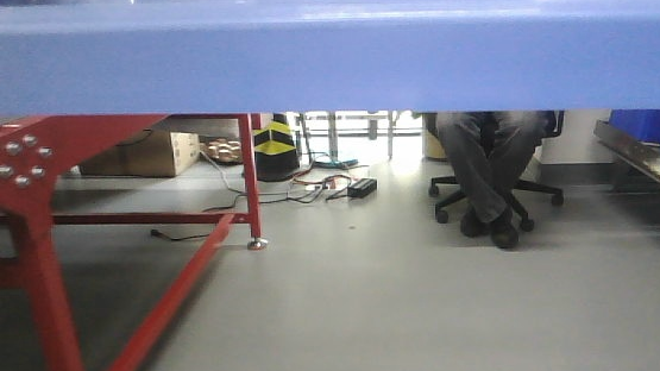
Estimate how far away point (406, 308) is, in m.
1.949
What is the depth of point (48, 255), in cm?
95.6
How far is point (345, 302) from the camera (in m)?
1.947
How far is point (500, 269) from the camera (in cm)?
222.4
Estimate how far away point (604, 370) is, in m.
1.603
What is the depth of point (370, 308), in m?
1.984
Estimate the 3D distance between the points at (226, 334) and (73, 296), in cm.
83.2
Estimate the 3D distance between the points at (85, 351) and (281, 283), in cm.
107.8
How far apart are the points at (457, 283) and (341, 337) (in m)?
0.483
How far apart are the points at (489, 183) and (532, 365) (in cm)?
97.3
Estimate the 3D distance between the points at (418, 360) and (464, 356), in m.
0.138
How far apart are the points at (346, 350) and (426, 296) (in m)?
0.396
